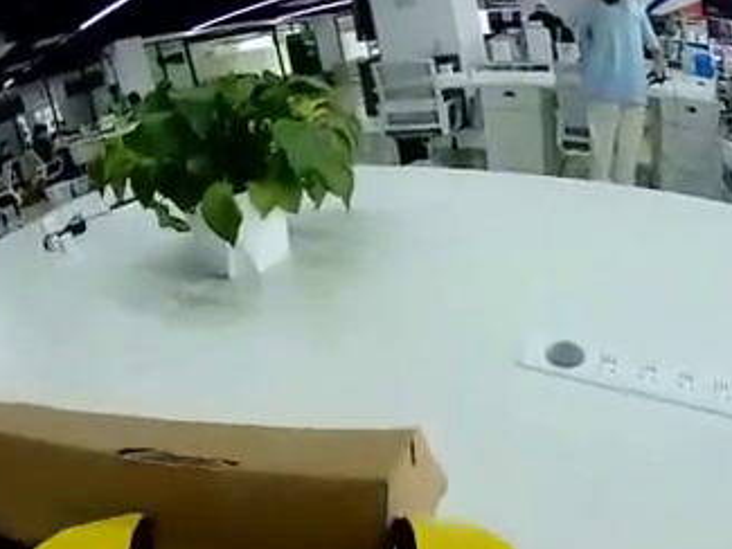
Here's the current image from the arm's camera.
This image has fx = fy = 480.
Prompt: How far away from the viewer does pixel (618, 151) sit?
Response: about 2.325m

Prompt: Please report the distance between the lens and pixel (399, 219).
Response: about 0.790m

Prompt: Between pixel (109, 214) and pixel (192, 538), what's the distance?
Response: about 1.270m

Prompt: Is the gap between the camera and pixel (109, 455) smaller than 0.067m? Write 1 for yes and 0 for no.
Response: 0

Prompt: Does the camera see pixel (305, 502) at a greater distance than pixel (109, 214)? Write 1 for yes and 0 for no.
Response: 0

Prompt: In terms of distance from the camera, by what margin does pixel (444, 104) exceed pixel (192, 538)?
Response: about 2.935m

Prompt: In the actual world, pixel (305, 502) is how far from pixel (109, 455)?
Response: about 0.061m

